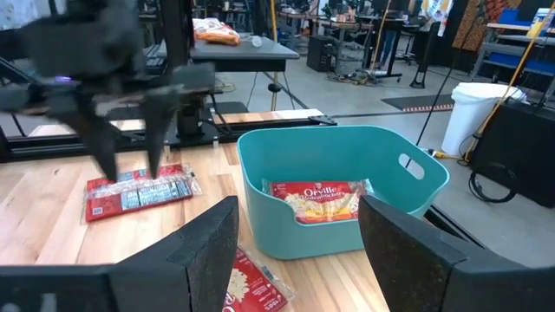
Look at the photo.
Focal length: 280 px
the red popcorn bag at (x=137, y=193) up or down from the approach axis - down
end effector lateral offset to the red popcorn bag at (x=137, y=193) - 0.244 m to the left
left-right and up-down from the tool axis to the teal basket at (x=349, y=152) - 0.126 m to the right, 0.117 m down
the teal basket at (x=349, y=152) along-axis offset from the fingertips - 0.388 m
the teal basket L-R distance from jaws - 0.126 m to the right
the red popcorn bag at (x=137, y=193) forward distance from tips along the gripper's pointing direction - 0.323 m
